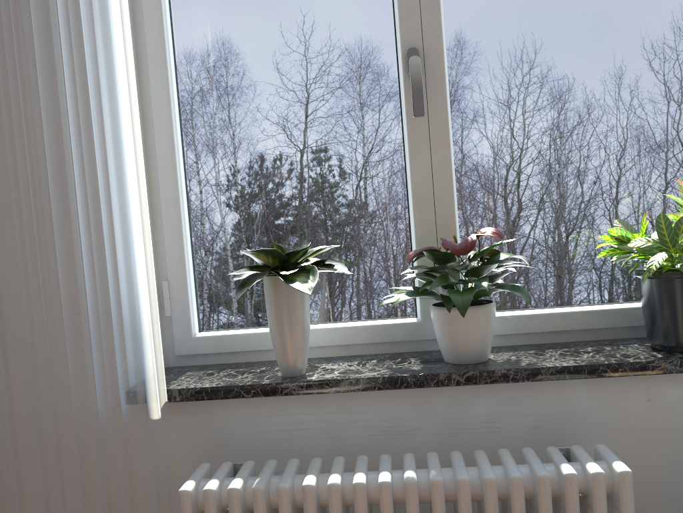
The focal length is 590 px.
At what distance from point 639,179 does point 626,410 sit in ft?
1.96

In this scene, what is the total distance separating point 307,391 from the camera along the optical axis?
1.32 metres

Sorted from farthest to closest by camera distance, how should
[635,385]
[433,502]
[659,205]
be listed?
[659,205] > [635,385] > [433,502]

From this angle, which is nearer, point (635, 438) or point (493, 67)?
point (635, 438)

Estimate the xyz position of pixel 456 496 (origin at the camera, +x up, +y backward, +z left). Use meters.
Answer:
(-0.44, -1.14, -0.22)

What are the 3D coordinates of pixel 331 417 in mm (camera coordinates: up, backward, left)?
(-345, -1353, 22)

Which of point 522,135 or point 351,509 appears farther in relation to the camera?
point 522,135

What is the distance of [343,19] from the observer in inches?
61.3

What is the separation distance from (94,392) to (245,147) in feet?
2.37

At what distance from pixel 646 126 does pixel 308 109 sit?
2.85ft

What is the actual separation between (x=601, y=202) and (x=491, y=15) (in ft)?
1.84

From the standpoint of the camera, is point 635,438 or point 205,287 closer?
point 635,438

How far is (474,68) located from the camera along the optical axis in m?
1.53

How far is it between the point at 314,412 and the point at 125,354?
0.44 meters

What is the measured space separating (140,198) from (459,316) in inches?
29.7

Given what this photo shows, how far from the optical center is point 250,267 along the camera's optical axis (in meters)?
1.33

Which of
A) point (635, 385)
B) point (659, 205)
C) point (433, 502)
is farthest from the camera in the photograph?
point (659, 205)

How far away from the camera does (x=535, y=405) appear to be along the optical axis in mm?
1311

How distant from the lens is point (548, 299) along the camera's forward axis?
155 cm

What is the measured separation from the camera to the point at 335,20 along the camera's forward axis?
156 cm

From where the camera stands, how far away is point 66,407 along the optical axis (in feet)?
4.37

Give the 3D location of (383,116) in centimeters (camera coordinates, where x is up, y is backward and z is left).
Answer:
(40, -156, -11)

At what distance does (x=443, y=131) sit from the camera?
151 cm
